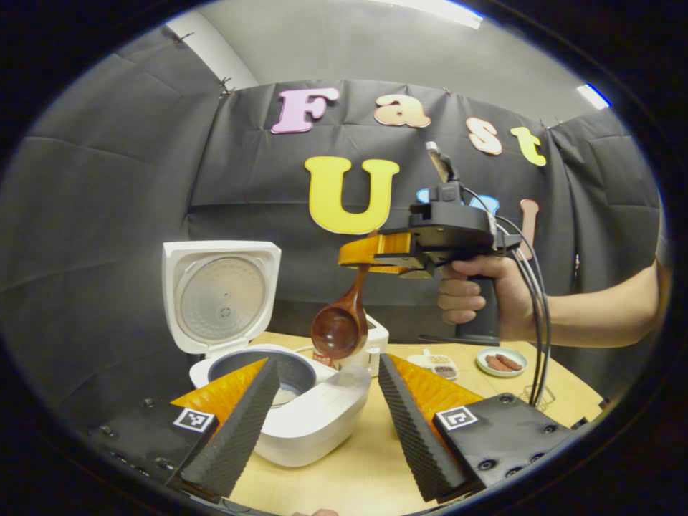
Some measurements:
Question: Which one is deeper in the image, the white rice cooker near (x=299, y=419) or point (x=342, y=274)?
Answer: Point (x=342, y=274) is further away.

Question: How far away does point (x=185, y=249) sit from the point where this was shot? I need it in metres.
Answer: The camera is 0.288 metres from point (x=185, y=249).

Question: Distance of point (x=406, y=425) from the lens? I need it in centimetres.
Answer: That's 7.2 centimetres.

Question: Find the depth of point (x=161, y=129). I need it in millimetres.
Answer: Close to 524 millimetres.

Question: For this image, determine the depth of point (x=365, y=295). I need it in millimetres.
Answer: Maybe 865 millimetres.

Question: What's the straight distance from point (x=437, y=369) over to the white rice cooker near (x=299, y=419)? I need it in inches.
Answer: Just about 23.7 inches.

